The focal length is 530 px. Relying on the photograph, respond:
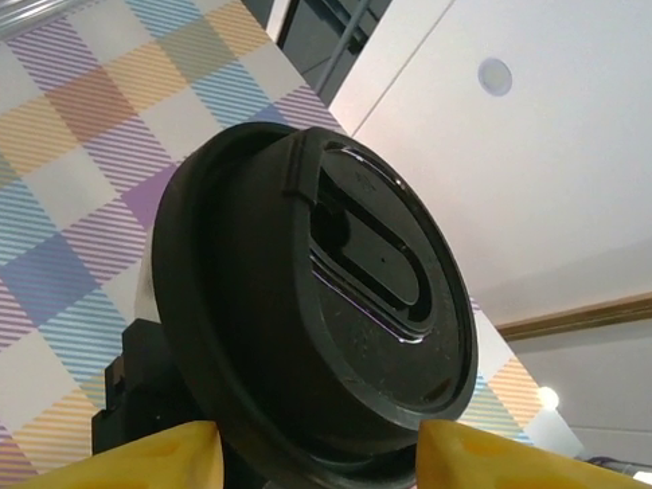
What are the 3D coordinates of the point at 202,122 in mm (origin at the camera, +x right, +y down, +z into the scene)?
(-179, -176, 763)

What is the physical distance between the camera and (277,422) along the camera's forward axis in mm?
92

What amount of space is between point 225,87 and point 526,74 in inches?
53.65

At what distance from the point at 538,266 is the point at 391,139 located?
0.891m

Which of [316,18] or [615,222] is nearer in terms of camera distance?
[615,222]

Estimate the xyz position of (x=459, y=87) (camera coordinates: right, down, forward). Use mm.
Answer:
(518, -609, 2067)

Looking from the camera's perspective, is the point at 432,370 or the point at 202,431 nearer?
the point at 202,431

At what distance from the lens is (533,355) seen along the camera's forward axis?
2598 mm

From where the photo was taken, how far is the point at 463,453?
0.077 m

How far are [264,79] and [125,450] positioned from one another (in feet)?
2.585

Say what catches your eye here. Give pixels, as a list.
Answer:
- lid [323, 316]

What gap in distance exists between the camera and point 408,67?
7.305 feet

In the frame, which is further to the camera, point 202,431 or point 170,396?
point 170,396

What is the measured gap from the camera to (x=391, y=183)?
130 mm

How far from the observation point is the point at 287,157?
0.343 feet

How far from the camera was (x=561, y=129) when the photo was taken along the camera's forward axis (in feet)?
5.976

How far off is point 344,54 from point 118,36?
2.224m

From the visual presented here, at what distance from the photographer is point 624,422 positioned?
2358 mm
